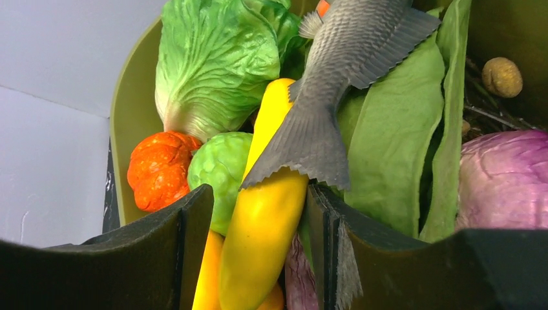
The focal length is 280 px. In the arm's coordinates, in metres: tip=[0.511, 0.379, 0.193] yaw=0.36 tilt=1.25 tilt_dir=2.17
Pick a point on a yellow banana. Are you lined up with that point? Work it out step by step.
Yellow banana: pixel (269, 201)
Spot straight below the gripper: (258, 190)
Offset right in the picture: about 0.017 m
Offset up in the picture: about -0.009 m
Picture right, in the arm's axes = (cos(yaw), sin(yaw)) = (cos(0.36), sin(0.36)) = (0.936, 0.352)
Picture up, in the arm's axes = (-sin(yaw), cos(yaw)) = (-0.352, 0.936)
Move = offset right * picture right + offset up * picture up = 0.017 * (0.936, 0.352) + (-0.009) * (-0.352, 0.936) = (0.019, -0.002) m
Target = tip + move = (0.511, 0.379) + (0.019, -0.002) = (0.530, 0.377) m
Distance to move = sqrt(0.019^2 + (-0.002)^2) = 0.019 m
Lined up (within 0.02 m)? 0.019 < 0.02, so yes
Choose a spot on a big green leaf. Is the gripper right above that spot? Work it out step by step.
Big green leaf: pixel (402, 109)
Spot straight below the gripper: (258, 190)
Offset right in the picture: about 0.074 m
Offset up in the picture: about 0.028 m
Picture right, in the arm's axes = (cos(yaw), sin(yaw)) = (cos(0.36), sin(0.36)) = (0.936, 0.352)
Picture up, in the arm's axes = (-sin(yaw), cos(yaw)) = (-0.352, 0.936)
Move = offset right * picture right + offset up * picture up = 0.074 * (0.936, 0.352) + 0.028 * (-0.352, 0.936) = (0.059, 0.052) m
Target = tip + move = (0.511, 0.379) + (0.059, 0.052) = (0.570, 0.431) m
Distance to move = sqrt(0.059^2 + 0.052^2) = 0.079 m
Lined up (within 0.02 m)? 0.079 >= 0.02, so no
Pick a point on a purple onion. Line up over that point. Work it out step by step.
Purple onion: pixel (503, 177)
Spot straight below the gripper: (258, 190)
Offset right in the picture: about 0.105 m
Offset up in the picture: about -0.003 m
Picture right, in the arm's axes = (cos(yaw), sin(yaw)) = (cos(0.36), sin(0.36)) = (0.936, 0.352)
Picture up, in the arm's axes = (-sin(yaw), cos(yaw)) = (-0.352, 0.936)
Move = offset right * picture right + offset up * picture up = 0.105 * (0.936, 0.352) + (-0.003) * (-0.352, 0.936) = (0.099, 0.034) m
Target = tip + move = (0.511, 0.379) + (0.099, 0.034) = (0.610, 0.413) m
Distance to move = sqrt(0.099^2 + 0.034^2) = 0.105 m
Lined up already (within 0.02 m)? 0.105 >= 0.02, so no
